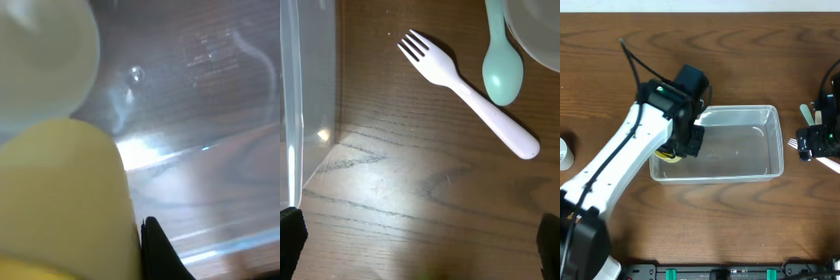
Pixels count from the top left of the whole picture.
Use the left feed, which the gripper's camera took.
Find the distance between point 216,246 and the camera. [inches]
about 11.1 inches
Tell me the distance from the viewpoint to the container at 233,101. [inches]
about 8.3 inches
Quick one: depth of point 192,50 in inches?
about 7.6 inches
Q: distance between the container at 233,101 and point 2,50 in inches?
about 7.3 inches
